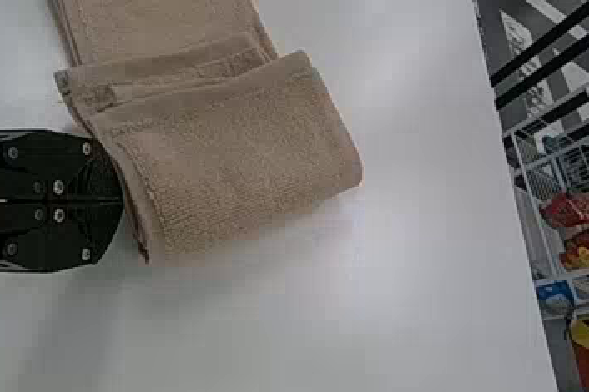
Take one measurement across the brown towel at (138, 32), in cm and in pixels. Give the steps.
Physical span ≈ 17.3 cm
Edges: (62, 32), (264, 32)
Span in the image = 264 - 62 = 202 px
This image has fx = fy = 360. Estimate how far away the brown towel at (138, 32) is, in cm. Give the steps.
Distance = focal length · physical span / span in the image = 360 · 17.3 / 202 = 30.8 cm
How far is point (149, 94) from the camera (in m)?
0.25
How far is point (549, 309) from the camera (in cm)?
127.8
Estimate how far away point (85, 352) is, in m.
0.18
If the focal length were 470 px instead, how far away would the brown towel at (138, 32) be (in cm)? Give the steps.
Distance = focal length · physical span / span in the image = 470 · 17.3 / 202 = 40.3 cm
